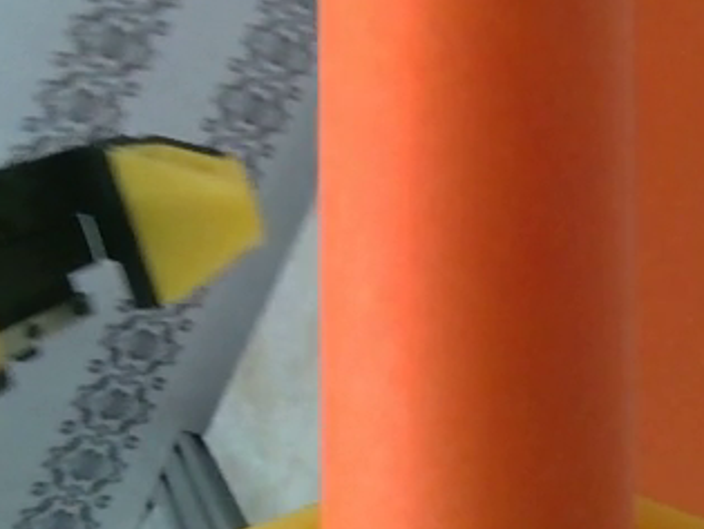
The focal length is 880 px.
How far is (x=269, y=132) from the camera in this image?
0.81 m

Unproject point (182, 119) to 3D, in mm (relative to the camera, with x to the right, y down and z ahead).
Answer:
(-146, -128, 786)

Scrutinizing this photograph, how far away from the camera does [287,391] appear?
2.261 feet

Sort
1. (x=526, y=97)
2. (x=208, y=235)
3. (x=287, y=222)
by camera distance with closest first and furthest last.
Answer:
(x=526, y=97) < (x=208, y=235) < (x=287, y=222)

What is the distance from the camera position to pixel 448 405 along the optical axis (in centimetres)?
5.1

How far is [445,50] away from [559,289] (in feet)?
0.05

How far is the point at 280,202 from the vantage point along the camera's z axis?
82.6 cm

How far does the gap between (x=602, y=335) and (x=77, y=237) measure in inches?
11.45

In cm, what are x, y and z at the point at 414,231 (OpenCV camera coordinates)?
(0.4, -0.2, 5.1)

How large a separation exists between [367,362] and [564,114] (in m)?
0.02

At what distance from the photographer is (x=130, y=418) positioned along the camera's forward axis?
83.7cm

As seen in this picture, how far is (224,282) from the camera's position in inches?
32.60

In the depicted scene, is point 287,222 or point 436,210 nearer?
point 436,210

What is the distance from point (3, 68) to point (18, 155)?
7.0cm

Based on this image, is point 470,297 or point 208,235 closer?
point 470,297

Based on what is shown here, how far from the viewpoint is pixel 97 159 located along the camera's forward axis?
31.1 cm

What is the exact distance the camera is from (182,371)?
2.762 ft

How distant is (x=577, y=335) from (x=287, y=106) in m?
0.78

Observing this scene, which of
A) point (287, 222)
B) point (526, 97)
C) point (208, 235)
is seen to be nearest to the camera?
point (526, 97)

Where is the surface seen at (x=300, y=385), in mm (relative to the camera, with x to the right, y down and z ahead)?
(-36, 88, 676)

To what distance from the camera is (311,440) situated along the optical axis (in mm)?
631

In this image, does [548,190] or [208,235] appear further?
[208,235]
